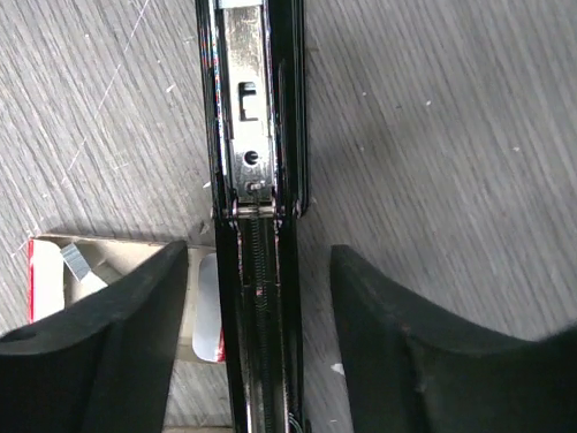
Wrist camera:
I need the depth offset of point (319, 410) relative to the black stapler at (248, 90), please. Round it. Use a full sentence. Compared with the black stapler at (248, 90), point (319, 410) is farther from the lens by 0.04 meters.
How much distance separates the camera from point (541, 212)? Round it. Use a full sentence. Point (541, 212) lies at roughly 0.15 meters from the camera.
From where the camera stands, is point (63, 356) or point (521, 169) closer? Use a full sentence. Weighing point (63, 356) against point (521, 169) for camera distance, the nearer is point (63, 356).
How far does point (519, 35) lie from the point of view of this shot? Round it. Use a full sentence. The estimated depth of point (519, 35) from the camera is 0.15 meters.
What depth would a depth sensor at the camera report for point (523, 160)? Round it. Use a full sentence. The distance between the lens and point (523, 160) is 0.15 meters.
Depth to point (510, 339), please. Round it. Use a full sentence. Seen from the camera, point (510, 339) lies at a depth of 0.08 meters.
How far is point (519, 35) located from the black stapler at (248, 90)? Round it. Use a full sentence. A string stretched from point (519, 35) to the black stapler at (248, 90) would measure 0.09 meters.
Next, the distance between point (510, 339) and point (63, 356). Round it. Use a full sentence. distance from point (510, 339) to point (63, 356) is roughly 0.07 meters
